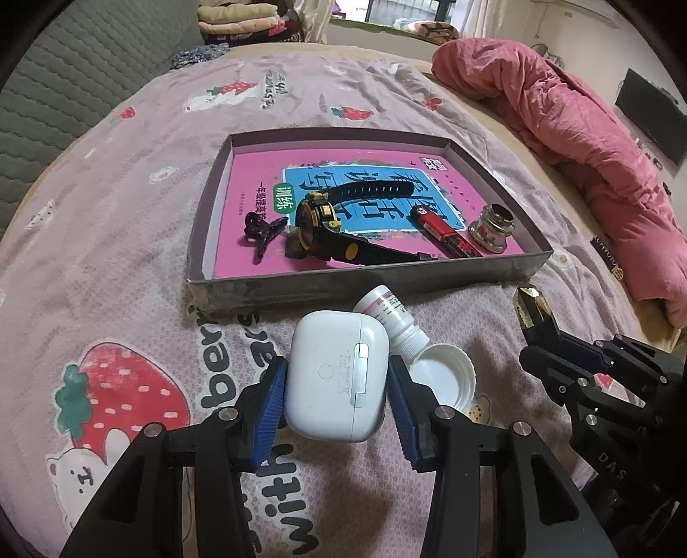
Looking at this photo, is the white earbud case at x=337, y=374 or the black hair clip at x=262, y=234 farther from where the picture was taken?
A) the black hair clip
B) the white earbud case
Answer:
A
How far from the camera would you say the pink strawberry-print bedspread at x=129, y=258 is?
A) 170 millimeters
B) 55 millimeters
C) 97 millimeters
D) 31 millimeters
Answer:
A
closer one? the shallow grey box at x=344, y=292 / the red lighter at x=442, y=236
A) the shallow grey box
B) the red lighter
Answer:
A
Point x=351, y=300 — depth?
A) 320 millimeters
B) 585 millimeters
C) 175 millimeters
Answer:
C
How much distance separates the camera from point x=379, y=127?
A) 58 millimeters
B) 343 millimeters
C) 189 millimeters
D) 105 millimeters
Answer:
B
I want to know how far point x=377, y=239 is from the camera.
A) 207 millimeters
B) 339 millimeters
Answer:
A
